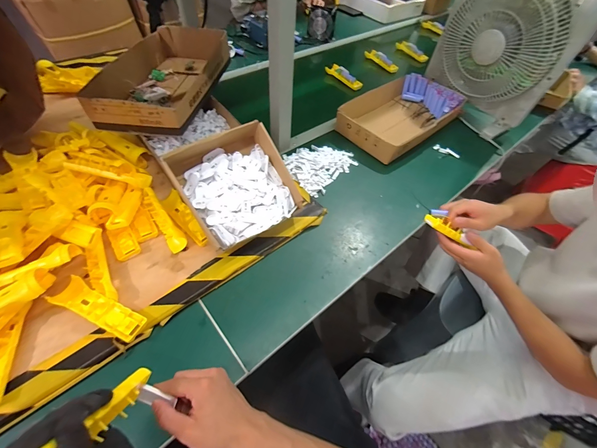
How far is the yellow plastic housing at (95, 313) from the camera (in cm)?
47.5
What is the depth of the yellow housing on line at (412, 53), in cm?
123.7
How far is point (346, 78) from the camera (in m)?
1.03
